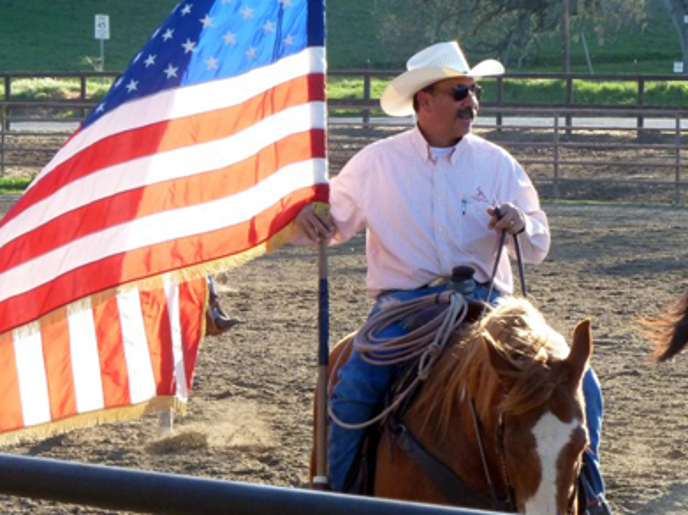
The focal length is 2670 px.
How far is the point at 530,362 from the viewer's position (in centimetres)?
681

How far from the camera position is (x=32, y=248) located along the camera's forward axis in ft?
25.9

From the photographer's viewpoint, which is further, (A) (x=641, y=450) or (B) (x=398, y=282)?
(A) (x=641, y=450)

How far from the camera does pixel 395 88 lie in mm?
8636

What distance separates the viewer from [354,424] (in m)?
7.94

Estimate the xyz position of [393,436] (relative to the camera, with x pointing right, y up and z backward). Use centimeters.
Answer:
(14, -52, -780)

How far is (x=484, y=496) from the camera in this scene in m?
7.24

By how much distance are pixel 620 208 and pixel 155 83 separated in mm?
25493

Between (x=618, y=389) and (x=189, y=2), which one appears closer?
(x=189, y=2)

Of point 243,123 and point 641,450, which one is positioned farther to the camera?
point 641,450

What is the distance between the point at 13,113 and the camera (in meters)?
58.6

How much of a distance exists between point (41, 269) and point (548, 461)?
1.91 m

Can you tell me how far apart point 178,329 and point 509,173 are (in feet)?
5.56

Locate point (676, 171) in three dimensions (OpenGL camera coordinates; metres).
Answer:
(4.35, 1.13, -34.87)

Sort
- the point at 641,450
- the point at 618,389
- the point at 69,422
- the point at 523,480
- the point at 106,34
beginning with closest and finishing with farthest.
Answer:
the point at 523,480 < the point at 69,422 < the point at 641,450 < the point at 618,389 < the point at 106,34

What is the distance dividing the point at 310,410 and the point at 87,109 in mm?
31912

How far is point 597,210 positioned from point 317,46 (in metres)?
24.5

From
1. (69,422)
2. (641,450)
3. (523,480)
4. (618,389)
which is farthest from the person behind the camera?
(618,389)

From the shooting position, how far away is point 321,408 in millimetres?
8224

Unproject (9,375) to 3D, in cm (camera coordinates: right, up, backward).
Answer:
(-94, -33, -751)

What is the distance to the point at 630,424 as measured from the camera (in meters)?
15.3

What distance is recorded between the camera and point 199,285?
10.0 meters

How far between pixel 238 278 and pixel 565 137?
18843mm
